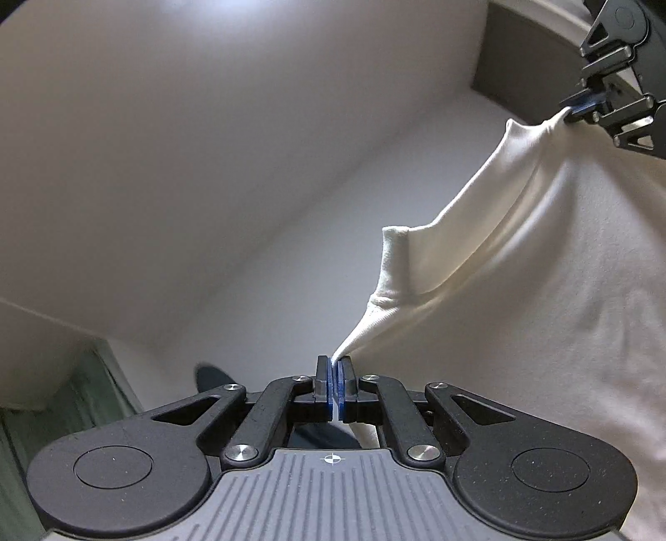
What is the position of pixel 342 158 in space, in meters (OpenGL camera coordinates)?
(0.072, 0.803, -1.739)

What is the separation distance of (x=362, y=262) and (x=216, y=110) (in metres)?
1.078

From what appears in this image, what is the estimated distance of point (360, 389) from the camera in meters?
0.111

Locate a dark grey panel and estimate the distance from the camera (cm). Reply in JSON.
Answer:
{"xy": [512, 75], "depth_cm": 172.3}

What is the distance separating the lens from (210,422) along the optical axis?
0.240 ft

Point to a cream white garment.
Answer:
(541, 258)

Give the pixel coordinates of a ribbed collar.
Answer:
[437,258]

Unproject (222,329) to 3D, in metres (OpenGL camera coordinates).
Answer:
(-0.592, -0.197, -1.645)

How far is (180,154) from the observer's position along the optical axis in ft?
3.218

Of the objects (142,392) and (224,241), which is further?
(224,241)

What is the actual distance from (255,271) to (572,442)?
1.762m

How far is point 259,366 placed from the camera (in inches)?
61.49

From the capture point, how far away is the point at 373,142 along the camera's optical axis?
6.087 ft

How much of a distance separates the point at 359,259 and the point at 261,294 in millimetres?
567

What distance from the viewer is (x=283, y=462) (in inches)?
2.37

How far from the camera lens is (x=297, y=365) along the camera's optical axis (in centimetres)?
154.9

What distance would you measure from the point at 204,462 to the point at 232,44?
1.199 metres

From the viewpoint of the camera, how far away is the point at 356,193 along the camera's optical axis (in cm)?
184.5

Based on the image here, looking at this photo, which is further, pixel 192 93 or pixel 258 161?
pixel 258 161

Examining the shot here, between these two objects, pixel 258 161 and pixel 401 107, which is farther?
pixel 401 107
